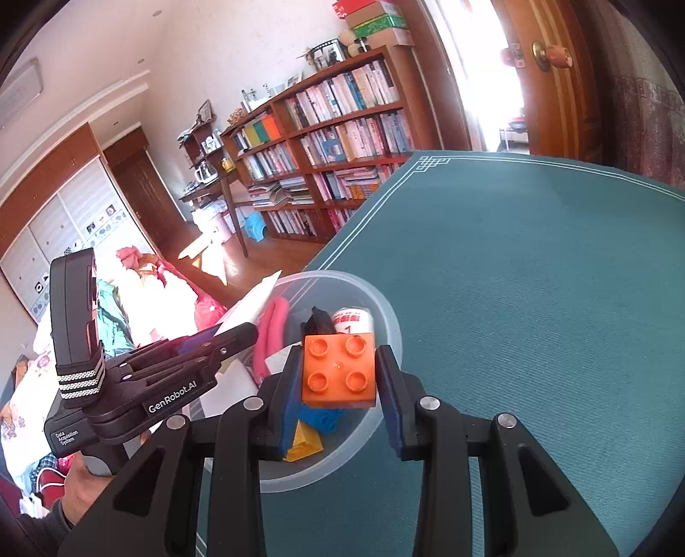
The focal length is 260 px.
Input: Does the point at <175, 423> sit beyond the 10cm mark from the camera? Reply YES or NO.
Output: NO
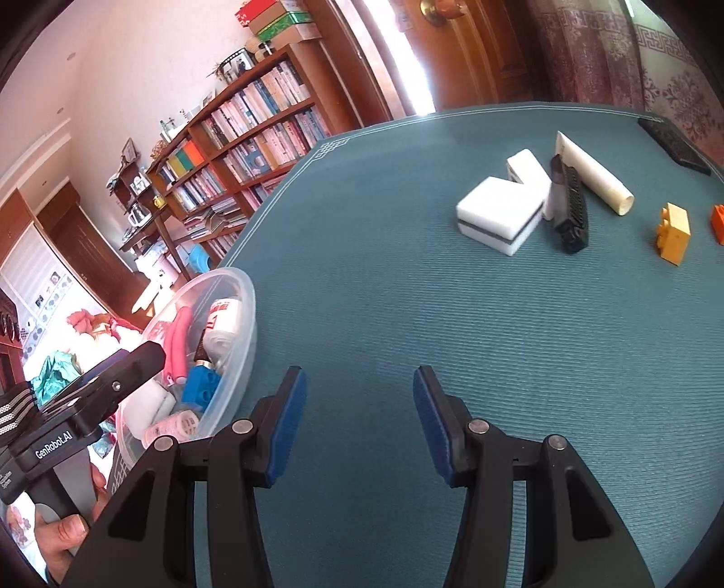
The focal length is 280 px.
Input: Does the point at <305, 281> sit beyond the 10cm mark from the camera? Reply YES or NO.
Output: YES
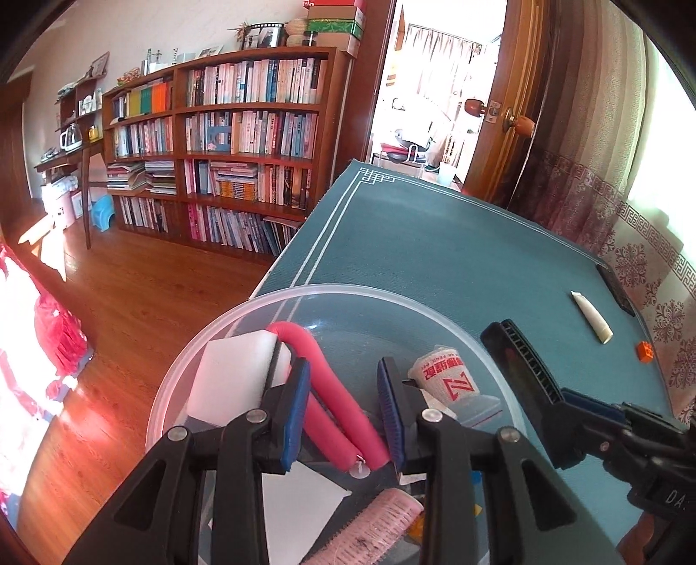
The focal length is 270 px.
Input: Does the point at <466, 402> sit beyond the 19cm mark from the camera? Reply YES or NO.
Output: NO
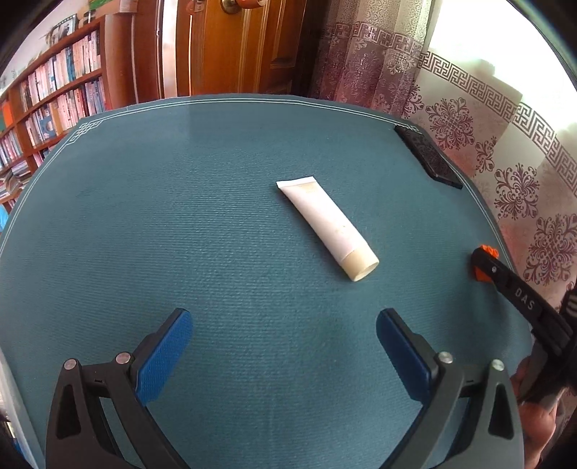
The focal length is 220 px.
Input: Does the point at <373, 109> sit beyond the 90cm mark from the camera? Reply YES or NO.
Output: NO
